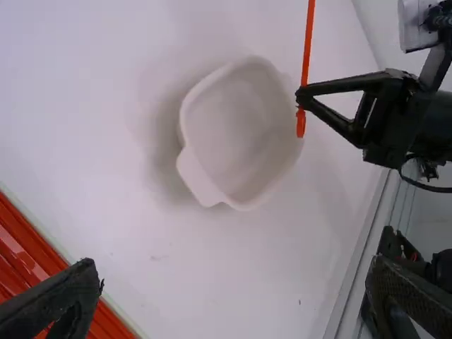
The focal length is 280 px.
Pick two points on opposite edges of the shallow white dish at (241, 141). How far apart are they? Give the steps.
True span ≈ 14.6 cm
Edges: (205, 78), (268, 196)
Span in pixels = sqrt((268 - 205)^2 + (196 - 78)^2) = 134 px
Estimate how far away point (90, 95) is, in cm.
24.2
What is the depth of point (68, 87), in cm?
23.1
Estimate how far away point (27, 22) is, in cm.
21.9
